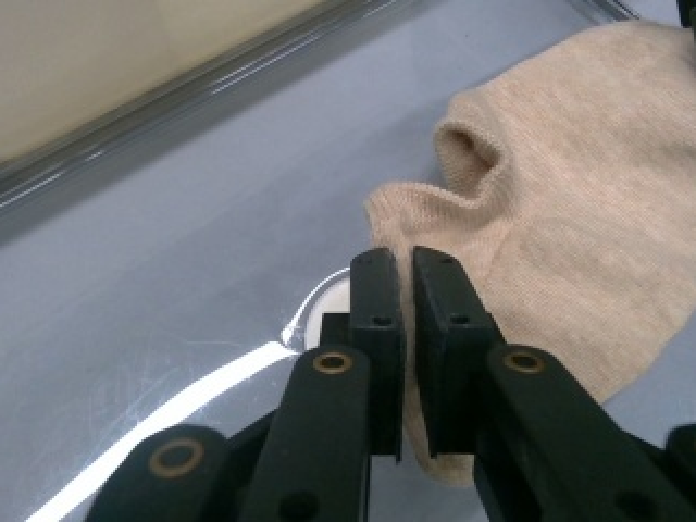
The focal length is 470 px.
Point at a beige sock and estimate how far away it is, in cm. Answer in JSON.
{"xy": [601, 148], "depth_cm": 12.9}
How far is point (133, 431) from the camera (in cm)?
11.3
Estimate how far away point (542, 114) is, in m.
0.133
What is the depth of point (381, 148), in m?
0.148
